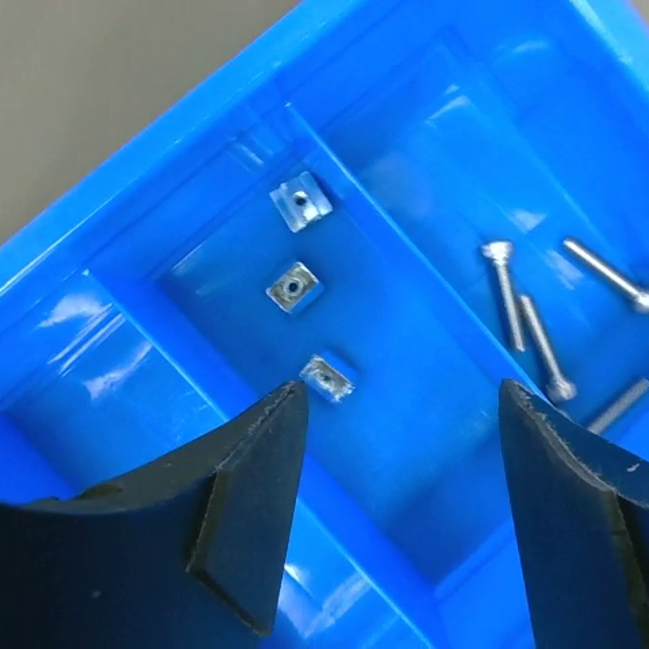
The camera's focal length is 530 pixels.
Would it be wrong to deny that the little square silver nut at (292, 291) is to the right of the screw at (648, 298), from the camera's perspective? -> no
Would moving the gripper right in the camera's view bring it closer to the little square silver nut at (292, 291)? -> no
